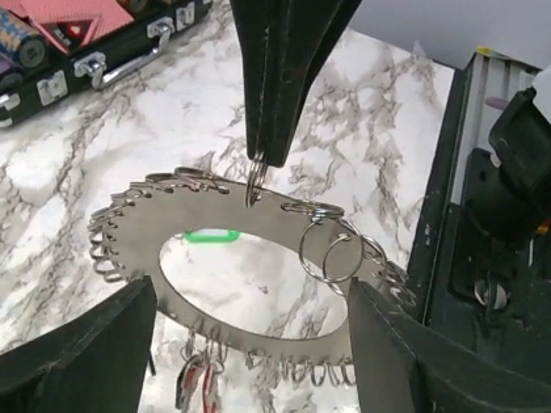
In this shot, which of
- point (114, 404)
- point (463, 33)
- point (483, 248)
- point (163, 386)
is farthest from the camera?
point (463, 33)

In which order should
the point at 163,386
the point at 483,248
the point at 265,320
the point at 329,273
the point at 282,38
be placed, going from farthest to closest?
the point at 483,248, the point at 265,320, the point at 163,386, the point at 329,273, the point at 282,38

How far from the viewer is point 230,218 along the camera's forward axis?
0.174m

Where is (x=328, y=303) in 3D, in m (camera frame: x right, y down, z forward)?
(0.043, 0.080, 0.418)

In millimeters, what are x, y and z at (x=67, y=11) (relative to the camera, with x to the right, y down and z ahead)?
(-216, -202, 538)

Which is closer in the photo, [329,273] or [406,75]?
[329,273]

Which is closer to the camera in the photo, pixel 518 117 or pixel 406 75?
pixel 518 117

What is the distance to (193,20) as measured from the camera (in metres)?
0.595

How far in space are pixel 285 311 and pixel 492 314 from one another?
0.594 feet

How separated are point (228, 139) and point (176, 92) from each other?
82 millimetres

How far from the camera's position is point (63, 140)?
1.533ft

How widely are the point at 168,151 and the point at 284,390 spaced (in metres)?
0.244

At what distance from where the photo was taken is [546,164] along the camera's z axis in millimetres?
387

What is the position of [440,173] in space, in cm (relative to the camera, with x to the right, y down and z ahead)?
(17.3, -3.4, 54.4)

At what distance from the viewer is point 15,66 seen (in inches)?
17.68

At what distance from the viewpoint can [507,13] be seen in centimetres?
65.8

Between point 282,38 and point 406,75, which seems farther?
point 406,75

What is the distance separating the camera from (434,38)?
0.708 m

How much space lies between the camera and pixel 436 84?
0.642 metres

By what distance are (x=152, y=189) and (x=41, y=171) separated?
0.316 metres

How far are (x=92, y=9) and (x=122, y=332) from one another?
1.702 ft

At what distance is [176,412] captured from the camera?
0.341m

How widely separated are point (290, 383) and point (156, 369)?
0.097 meters
